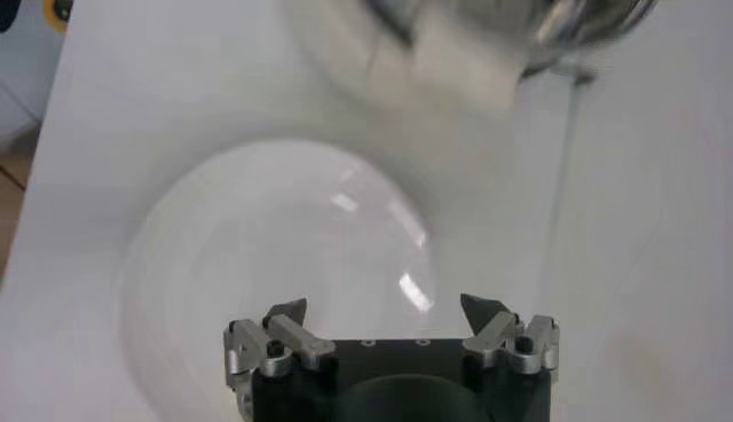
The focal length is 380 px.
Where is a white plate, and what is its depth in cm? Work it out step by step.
Location: (286, 225)
Edge pixels: (121, 338), (406, 202)
Size in the image = sqrt((406 - 121)**2 + (338 - 202)**2) = 316 px
Physical size ~ 29.8 cm
Depth = focal length * physical size / size in the image = 380 * 29.8 / 316 = 35.8 cm
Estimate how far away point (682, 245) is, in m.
0.399
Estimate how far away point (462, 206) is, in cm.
48.5
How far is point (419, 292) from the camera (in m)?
0.437
